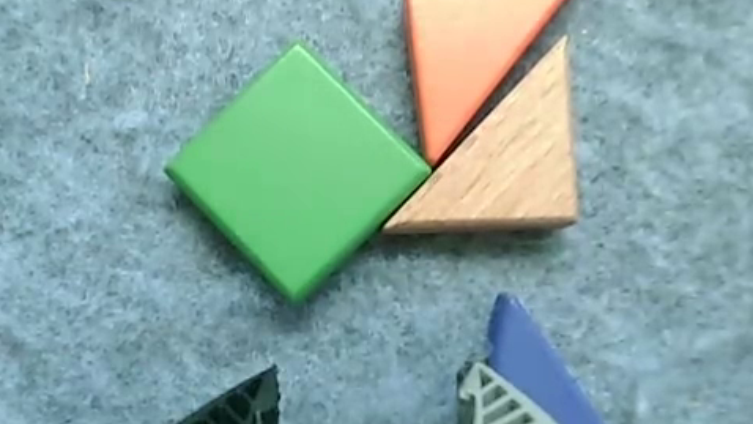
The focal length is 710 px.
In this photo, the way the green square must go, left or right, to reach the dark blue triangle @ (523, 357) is right.
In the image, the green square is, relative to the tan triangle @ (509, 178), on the left.
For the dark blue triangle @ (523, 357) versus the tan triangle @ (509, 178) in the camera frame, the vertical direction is down.
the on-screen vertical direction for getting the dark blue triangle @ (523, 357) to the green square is up
